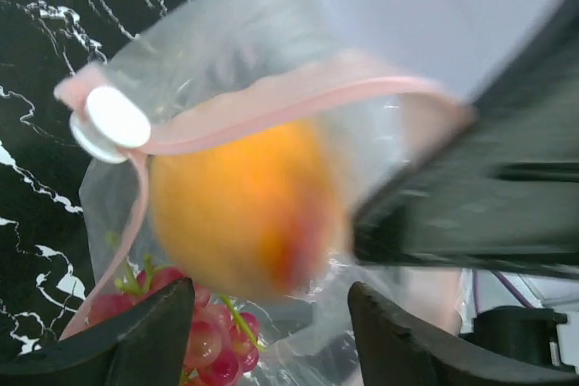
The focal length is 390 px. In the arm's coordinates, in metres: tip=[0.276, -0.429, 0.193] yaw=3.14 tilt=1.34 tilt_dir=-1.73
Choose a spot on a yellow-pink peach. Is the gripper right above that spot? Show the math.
Yellow-pink peach: at (240, 213)
Going straight down, the gripper lands at: (271, 292)
Gap right in the picture: about -0.025 m
Gap up in the picture: about 0.018 m
Picture right, in the arm's axes = (cos(yaw), sin(yaw)) = (cos(3.14), sin(3.14)) = (-1.000, 0.002)
Picture up, in the arm's axes = (-sin(yaw), cos(yaw)) = (-0.002, -1.000)
Move = gap right * picture right + gap up * picture up = -0.025 * (-1.000, 0.002) + 0.018 * (-0.002, -1.000) = (0.025, -0.018) m
Target = tip + move = (0.276, -0.429) + (0.025, -0.018) = (0.301, -0.447) m
Distance to move = sqrt(0.025^2 + (-0.018)^2) = 0.031 m
Lined up (within 0.02 m)? 0.031 >= 0.02, so no
